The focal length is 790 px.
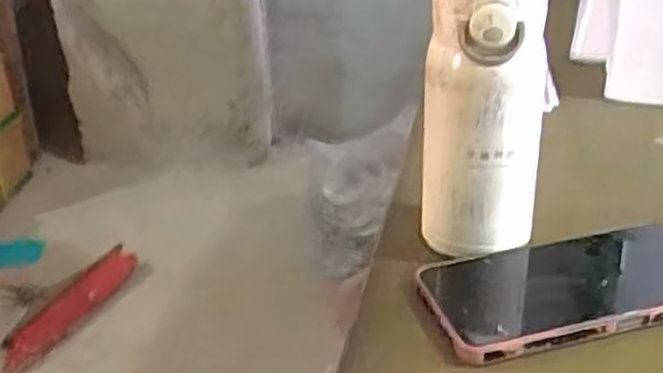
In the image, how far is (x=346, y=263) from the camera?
1.528m

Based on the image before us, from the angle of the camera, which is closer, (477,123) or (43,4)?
(477,123)

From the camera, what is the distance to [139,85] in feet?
6.472

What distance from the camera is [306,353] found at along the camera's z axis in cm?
142.3

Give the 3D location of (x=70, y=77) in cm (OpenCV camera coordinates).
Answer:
(-66.4, -27.9, 201.7)

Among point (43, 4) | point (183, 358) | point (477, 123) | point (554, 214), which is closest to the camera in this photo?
point (477, 123)

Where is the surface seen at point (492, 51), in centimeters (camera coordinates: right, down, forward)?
(8.2, -6.9, 39.8)

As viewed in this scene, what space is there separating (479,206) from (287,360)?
1048mm

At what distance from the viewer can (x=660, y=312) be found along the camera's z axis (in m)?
0.416

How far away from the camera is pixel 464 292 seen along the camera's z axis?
1.540 feet

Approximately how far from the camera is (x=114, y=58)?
6.410 ft

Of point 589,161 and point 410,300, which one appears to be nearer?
point 410,300

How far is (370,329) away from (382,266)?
2.55 inches

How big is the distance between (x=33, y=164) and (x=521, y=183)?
6.206 feet

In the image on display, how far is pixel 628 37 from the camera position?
25.11 inches

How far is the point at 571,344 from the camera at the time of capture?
1.319ft

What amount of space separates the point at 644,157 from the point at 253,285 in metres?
1.143

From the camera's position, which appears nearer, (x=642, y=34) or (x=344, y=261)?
(x=642, y=34)

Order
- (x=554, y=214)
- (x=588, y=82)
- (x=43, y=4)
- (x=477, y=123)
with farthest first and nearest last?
1. (x=43, y=4)
2. (x=588, y=82)
3. (x=554, y=214)
4. (x=477, y=123)

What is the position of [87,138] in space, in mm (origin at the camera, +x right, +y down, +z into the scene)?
(-638, -125, 2079)

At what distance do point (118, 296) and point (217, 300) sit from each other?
196 millimetres

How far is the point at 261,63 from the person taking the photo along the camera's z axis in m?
2.010

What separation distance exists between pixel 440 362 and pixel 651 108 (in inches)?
14.96
